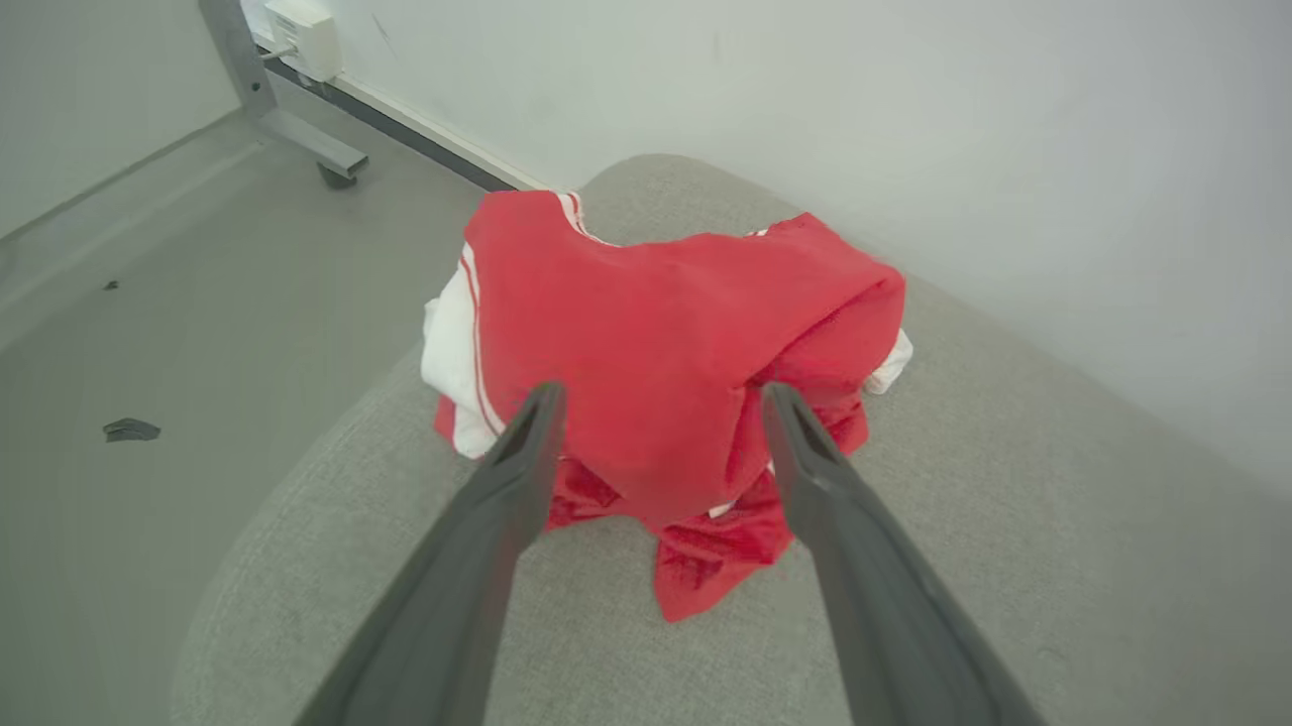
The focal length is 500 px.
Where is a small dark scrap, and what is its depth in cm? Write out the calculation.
Location: (132, 431)
Edge pixels: (103, 431), (159, 428)
Span in the image = √((159 − 103)² + (431 − 428)²) = 56 px
Actual span ≈ 5.9 cm
Depth = focal length × actual span / span in the image = 500 × 5.9 / 56 = 52.7 cm
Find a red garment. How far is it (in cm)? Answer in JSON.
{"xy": [656, 352], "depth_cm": 17.8}
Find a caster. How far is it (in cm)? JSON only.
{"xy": [337, 177], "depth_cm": 73.6}
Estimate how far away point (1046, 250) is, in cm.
49.0
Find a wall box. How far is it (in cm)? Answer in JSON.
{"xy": [304, 36], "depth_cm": 69.9}
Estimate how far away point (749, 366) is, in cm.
16.8
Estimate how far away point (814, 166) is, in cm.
54.0
